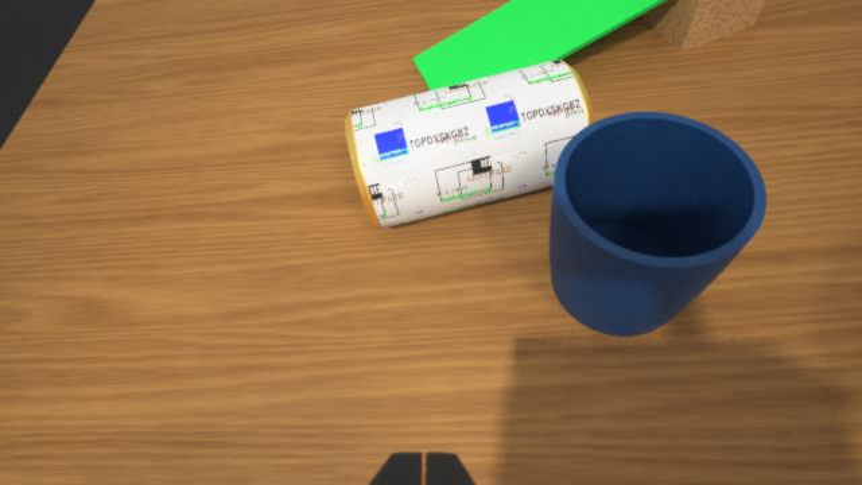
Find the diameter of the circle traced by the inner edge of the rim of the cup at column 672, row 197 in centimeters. 7
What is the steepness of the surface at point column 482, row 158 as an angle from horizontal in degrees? 56
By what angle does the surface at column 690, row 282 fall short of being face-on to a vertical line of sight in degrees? 88
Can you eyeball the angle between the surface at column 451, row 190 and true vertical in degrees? 9
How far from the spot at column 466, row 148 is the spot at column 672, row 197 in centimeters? 10
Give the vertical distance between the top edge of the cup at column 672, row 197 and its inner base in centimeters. 7
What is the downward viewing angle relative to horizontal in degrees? 57
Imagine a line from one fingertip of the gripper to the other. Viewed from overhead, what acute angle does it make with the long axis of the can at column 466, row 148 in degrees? 13
